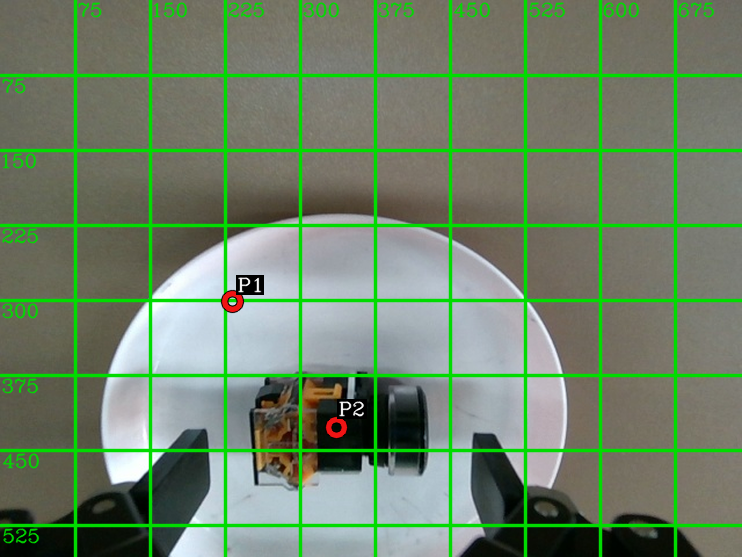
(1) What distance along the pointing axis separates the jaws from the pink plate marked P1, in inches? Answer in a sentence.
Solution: The remaining forward travel before the fingers are even with the pink plate marked P1 is 0.8 inches.
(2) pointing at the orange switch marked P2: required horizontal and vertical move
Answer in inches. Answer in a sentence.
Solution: The alignment correction needed for the orange switch marked P2 in the tool frame is 0.1 inches left and 0.2 inches up.
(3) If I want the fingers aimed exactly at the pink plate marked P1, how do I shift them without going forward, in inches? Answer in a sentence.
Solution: The planar move that aligns the end effector with the pink plate marked P1 is 1.8 inches left and 2.0 inches up.
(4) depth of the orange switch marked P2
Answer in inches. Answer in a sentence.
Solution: In camera coordinates, the orange switch marked P2 has a depth of 6.6 inches.
